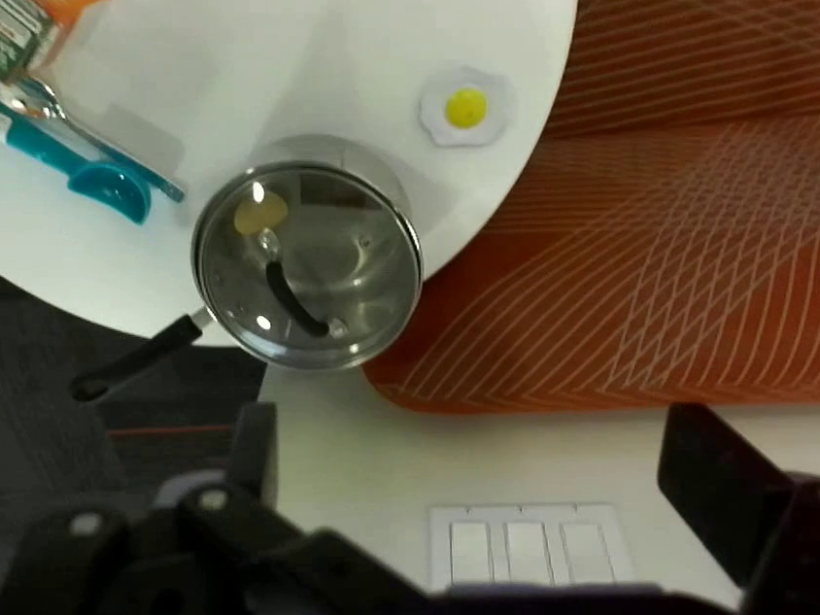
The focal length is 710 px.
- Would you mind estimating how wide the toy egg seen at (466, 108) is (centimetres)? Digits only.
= 6.1
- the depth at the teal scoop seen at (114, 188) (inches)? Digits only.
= 21.4
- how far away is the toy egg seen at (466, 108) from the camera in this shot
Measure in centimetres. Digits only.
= 48.7
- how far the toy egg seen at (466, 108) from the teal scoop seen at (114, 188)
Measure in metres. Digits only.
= 0.267
